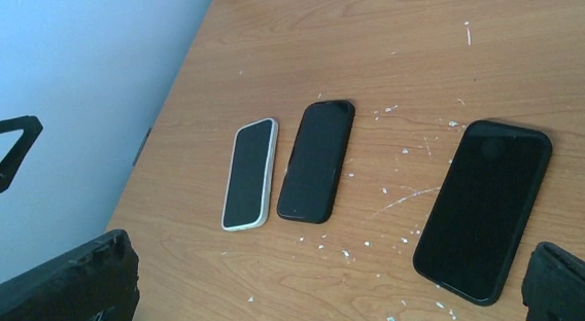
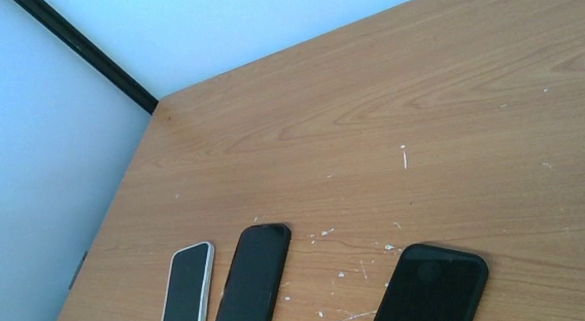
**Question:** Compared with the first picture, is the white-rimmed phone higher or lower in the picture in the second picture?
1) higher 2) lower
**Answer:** 2) lower

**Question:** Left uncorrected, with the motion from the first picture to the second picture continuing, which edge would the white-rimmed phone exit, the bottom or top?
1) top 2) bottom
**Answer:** 2) bottom

